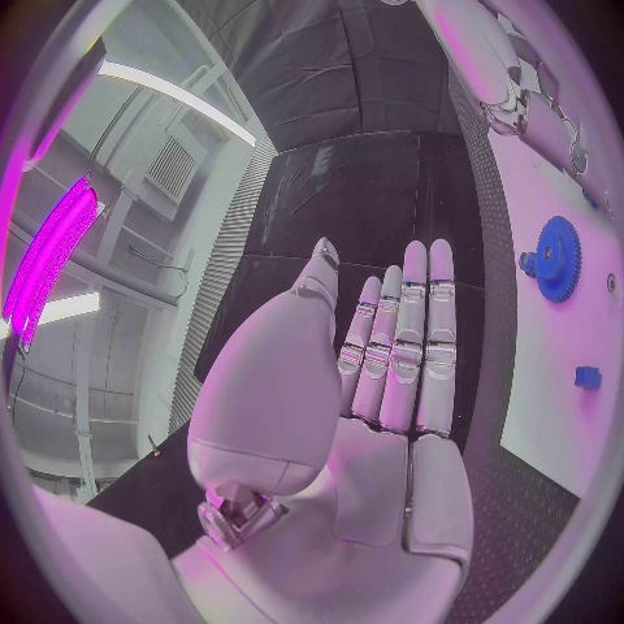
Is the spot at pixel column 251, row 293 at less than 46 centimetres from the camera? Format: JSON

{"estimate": false}

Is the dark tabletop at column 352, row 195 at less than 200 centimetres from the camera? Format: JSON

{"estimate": true}

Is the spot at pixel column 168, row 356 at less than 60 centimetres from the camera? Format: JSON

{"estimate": false}

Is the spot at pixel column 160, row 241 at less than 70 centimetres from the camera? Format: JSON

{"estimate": false}

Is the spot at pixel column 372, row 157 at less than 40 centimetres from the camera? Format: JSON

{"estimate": false}

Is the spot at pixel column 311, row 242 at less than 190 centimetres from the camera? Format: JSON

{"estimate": true}

